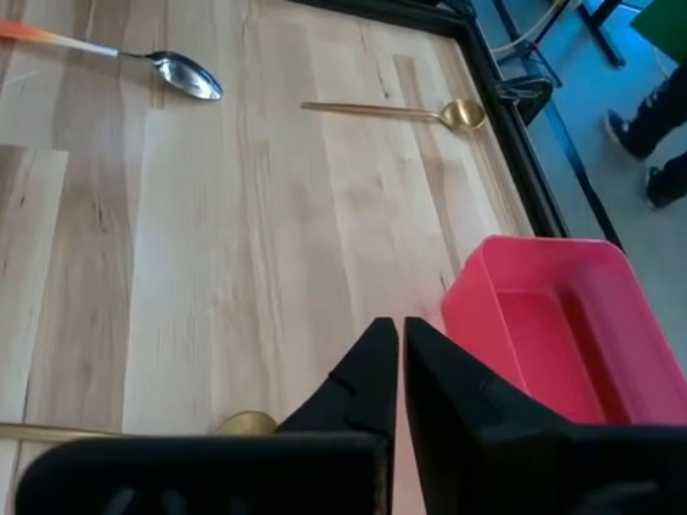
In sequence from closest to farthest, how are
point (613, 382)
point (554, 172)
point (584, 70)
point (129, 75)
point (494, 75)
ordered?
point (613, 382) < point (129, 75) < point (494, 75) < point (554, 172) < point (584, 70)

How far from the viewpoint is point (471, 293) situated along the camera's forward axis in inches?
11.39

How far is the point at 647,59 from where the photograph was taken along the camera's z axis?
287.0 cm

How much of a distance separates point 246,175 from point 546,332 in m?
0.25

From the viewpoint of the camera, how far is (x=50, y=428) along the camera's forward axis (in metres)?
0.23

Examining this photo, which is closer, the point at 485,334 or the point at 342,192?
the point at 485,334

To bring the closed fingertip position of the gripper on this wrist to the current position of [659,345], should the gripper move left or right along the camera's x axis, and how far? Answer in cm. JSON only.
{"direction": "right", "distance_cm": 19.4}

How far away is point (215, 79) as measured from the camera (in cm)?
37.8

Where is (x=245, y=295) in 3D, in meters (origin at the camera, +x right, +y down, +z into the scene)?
(-0.061, 0.024, 0.293)

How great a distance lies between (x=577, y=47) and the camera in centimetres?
264.2

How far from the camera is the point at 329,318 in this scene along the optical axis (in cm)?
30.3

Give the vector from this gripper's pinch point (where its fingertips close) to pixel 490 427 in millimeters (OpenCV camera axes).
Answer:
(5, 3, -50)

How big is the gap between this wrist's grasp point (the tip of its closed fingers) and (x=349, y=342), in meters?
0.19

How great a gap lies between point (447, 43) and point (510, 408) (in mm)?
535

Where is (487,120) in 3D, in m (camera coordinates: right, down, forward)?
(0.147, -0.139, 0.469)

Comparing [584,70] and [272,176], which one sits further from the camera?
[584,70]

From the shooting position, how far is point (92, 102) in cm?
32.9

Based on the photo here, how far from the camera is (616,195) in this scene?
2.03m

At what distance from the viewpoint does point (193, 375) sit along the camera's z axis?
0.852ft

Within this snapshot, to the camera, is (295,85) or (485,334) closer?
(485,334)

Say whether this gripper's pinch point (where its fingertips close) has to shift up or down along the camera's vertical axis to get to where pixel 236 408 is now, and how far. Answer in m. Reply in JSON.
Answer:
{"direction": "down", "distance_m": 0.065}

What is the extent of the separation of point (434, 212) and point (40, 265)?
0.27 m

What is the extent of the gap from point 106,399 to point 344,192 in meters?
0.21

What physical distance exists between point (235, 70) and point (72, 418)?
0.29 m

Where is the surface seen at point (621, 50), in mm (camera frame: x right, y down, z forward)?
(1719, -1277, 2794)

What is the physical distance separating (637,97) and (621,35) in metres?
0.66

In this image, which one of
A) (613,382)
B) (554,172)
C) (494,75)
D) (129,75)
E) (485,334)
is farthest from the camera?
(554,172)
